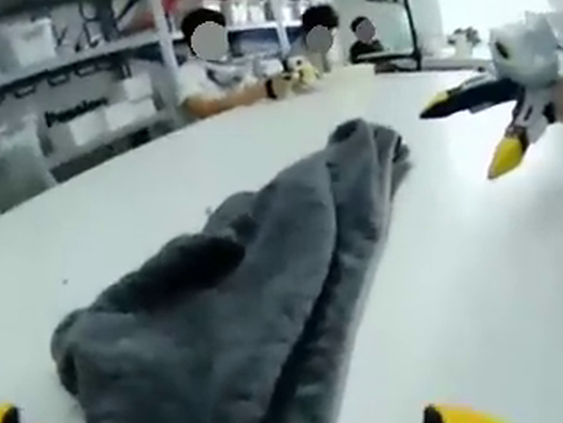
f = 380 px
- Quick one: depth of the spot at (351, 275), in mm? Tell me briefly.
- Somewhere near 302 mm.
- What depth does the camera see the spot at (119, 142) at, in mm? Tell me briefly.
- Estimated at 2700 mm.
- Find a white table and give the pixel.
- (514, 330)
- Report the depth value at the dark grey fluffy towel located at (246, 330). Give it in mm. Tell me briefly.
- About 248 mm from the camera.
